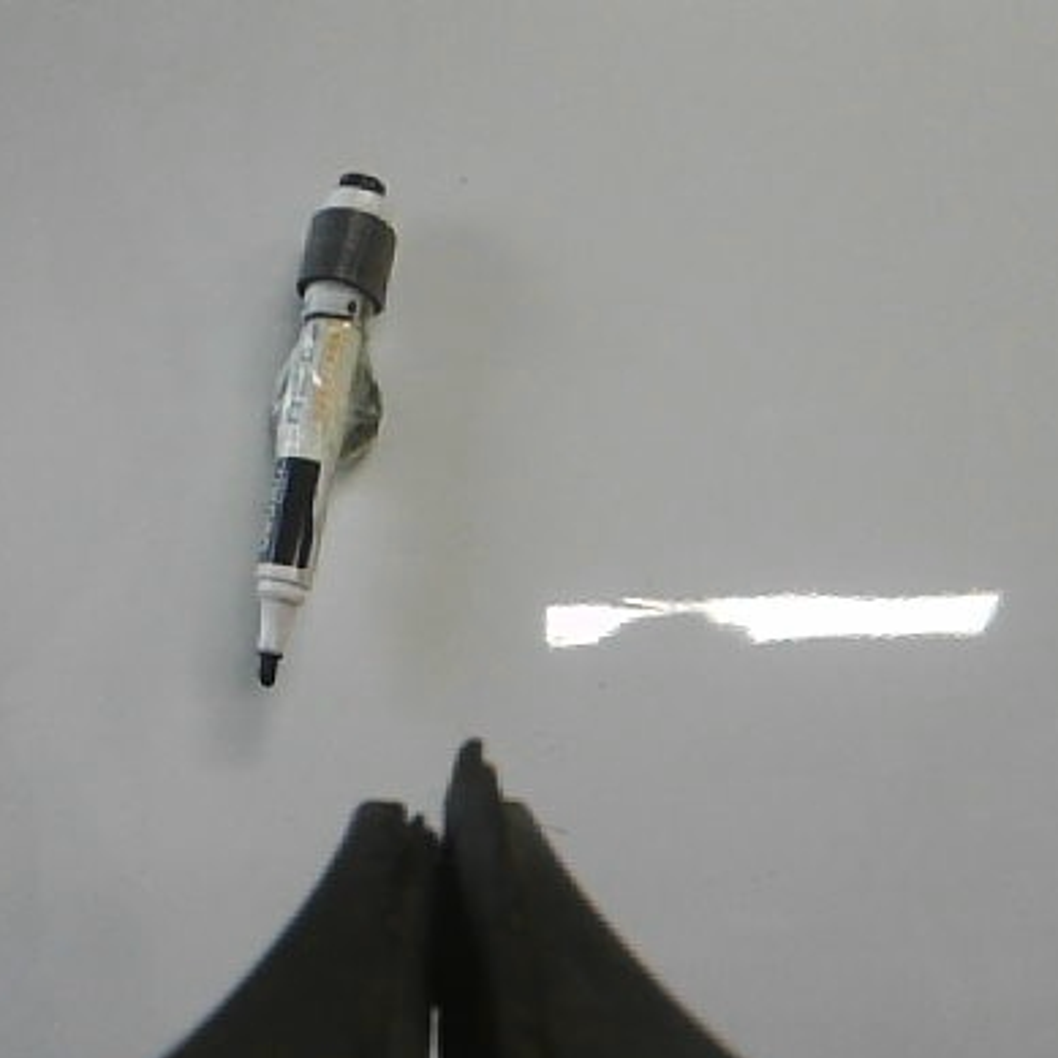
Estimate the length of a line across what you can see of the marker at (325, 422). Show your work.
Real size ≈ 11.1 cm
Edges: (308, 590), (350, 176)
Size in the image = √((350 − 308)² + (590 − 176)²) = 416 px
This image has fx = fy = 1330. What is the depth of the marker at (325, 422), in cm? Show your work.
Depth = focal length × real size ÷ size in the image = 1330 × 11.1 ÷ 416 = 35.5 cm
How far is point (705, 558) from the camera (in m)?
0.367
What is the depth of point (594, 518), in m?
0.369
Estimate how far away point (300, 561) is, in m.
0.340
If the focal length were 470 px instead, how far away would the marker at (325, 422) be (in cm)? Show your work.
Depth = focal length × real size ÷ size in the image = 470 × 11.1 ÷ 416 = 12.5 cm
